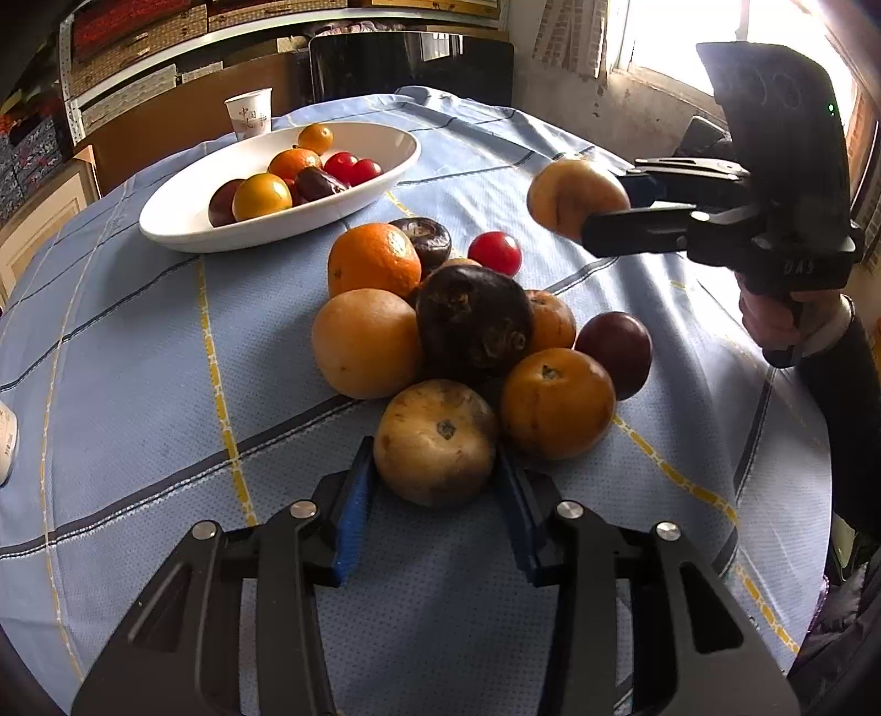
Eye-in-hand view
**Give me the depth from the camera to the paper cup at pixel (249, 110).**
32.2 cm.

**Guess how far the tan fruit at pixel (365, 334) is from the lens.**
11.6 cm.

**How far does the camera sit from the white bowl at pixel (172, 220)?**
21.0 cm.

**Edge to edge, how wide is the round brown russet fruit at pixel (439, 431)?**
3.9 cm.

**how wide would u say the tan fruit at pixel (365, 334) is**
4.0 cm.

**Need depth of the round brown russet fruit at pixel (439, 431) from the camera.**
10.3 cm.

